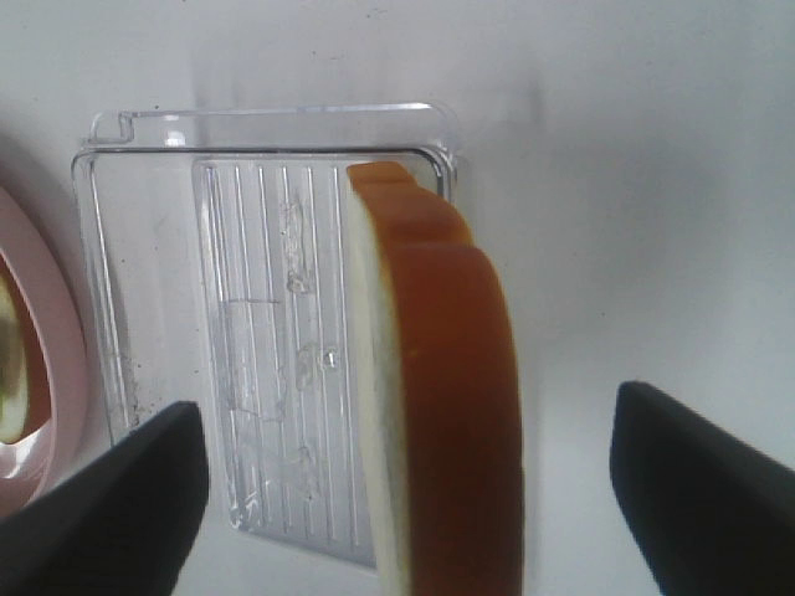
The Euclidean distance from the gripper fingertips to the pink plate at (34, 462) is 29 cm.
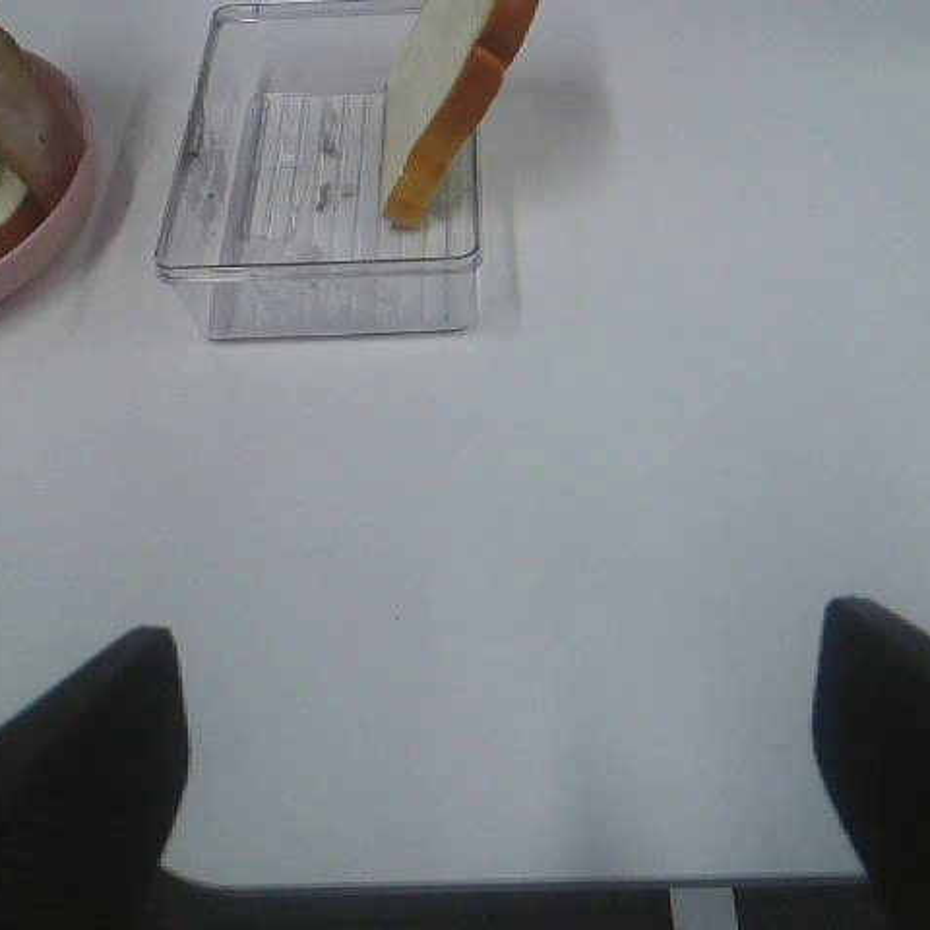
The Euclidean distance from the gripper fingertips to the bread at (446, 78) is 35 cm.
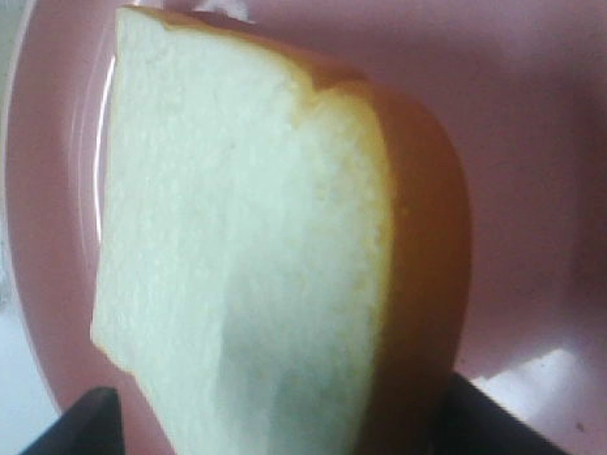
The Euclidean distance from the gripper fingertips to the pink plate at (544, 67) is 9 cm.
